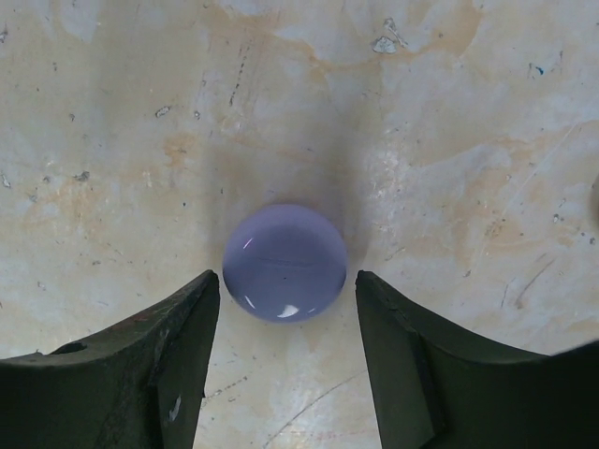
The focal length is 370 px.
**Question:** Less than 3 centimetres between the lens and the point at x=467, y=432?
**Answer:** no

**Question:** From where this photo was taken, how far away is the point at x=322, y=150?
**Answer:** roughly 14.3 centimetres

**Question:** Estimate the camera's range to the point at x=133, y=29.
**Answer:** roughly 12.9 centimetres

